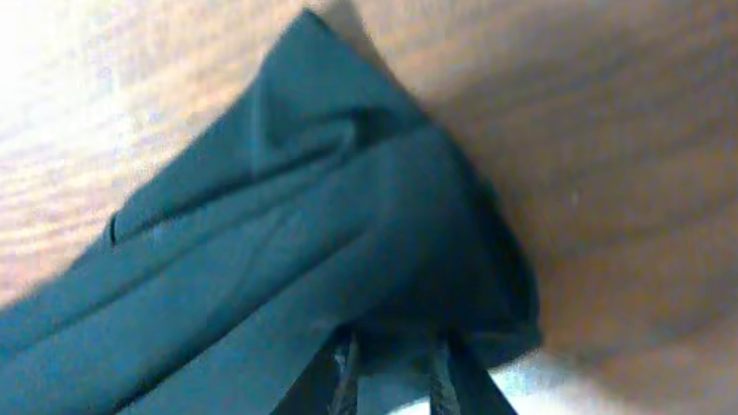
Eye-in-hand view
Of the surface at (564, 402) and the surface at (173, 220), which has the smaller depth?
Answer: Between the surface at (564, 402) and the surface at (173, 220), the one that comes first in depth is the surface at (564, 402).
Give an estimate of the distance between the surface at (299, 304) and the surface at (34, 366).
Answer: Measured in 3D, the distance from the surface at (299, 304) to the surface at (34, 366) is 11.3 centimetres.
How far does the camera sit from the surface at (372, 89)?
Answer: From where the picture was taken, the surface at (372, 89) is about 14.2 centimetres away.
How much distance separates the camera from the surface at (277, 204)?
Answer: The surface at (277, 204) has a depth from the camera of 15.0 centimetres.
What's the difference between how far the surface at (127, 101) is and how far the surface at (299, 304) is from the camera?
Answer: The surface at (127, 101) is farther from the camera than the surface at (299, 304) by 3.9 centimetres.
Estimate the true distance between the surface at (127, 101) and the surface at (173, 220).
Answer: The distance of the surface at (127, 101) from the surface at (173, 220) is about 5.5 centimetres.
